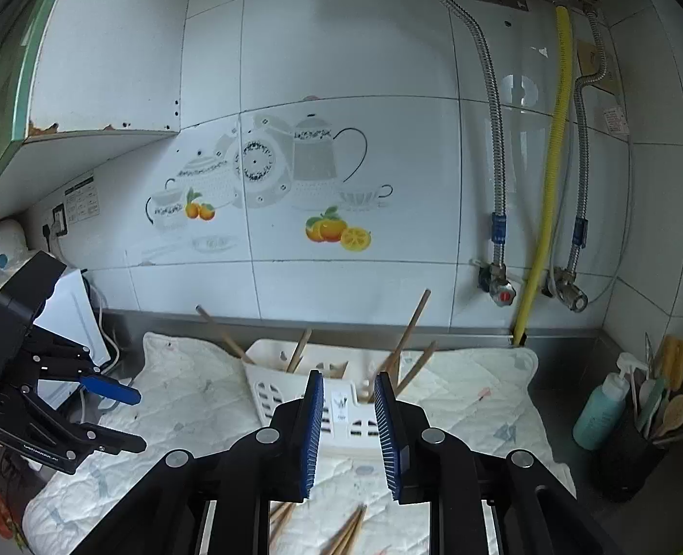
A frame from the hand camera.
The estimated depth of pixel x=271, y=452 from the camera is 6.7 cm.
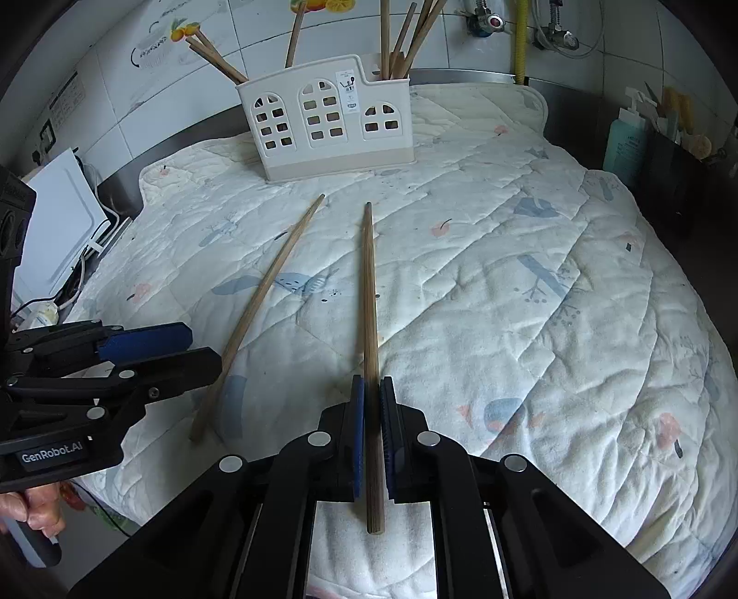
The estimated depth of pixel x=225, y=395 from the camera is 14.0 cm.
